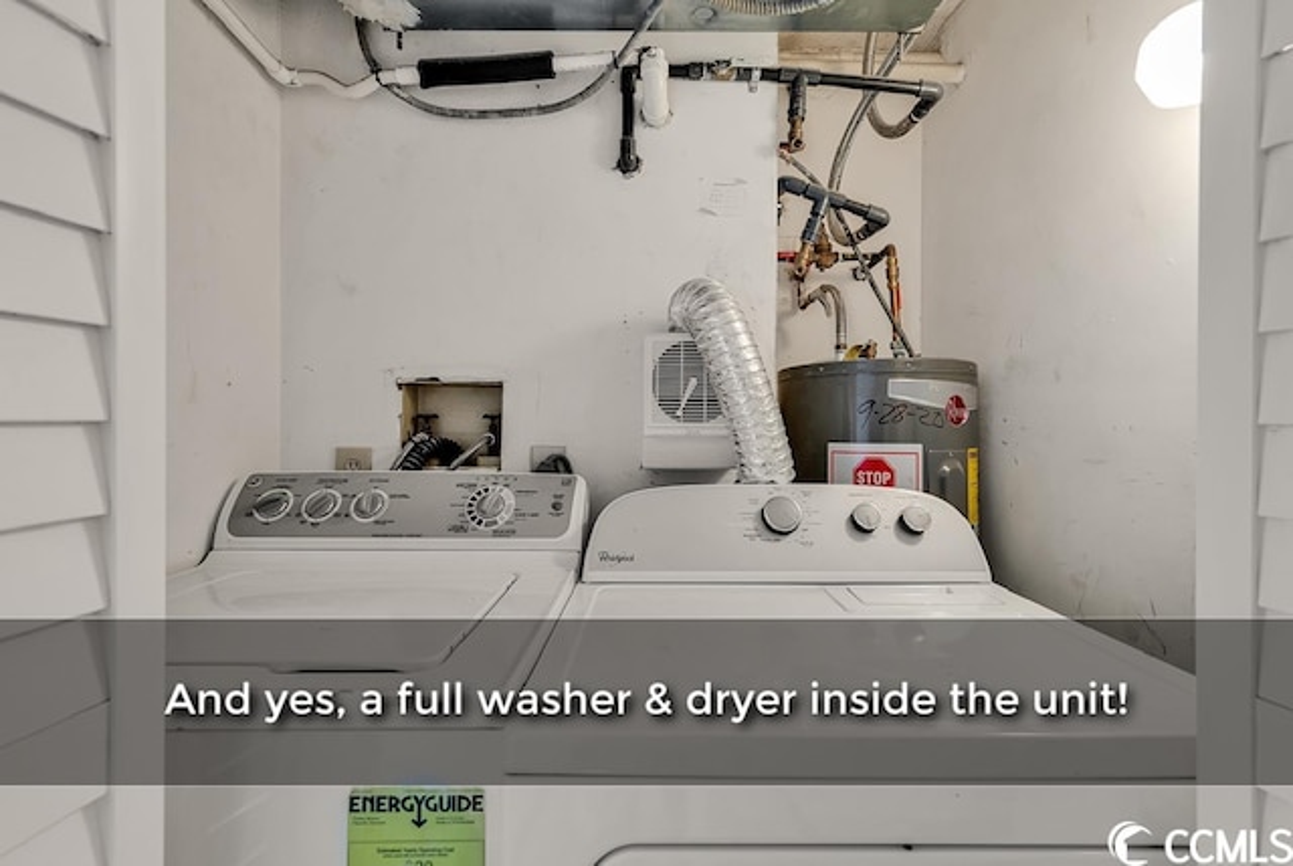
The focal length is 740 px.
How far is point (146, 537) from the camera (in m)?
0.711
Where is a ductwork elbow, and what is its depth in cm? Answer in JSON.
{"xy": [736, 378], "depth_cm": 146.2}
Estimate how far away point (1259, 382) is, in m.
0.665
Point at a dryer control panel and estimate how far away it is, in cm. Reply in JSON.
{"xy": [782, 537], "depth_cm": 132.8}
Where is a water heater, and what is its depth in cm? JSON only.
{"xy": [887, 424], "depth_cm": 150.2}
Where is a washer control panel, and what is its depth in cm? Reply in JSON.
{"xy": [405, 507], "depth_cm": 143.9}
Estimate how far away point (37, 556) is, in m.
0.645
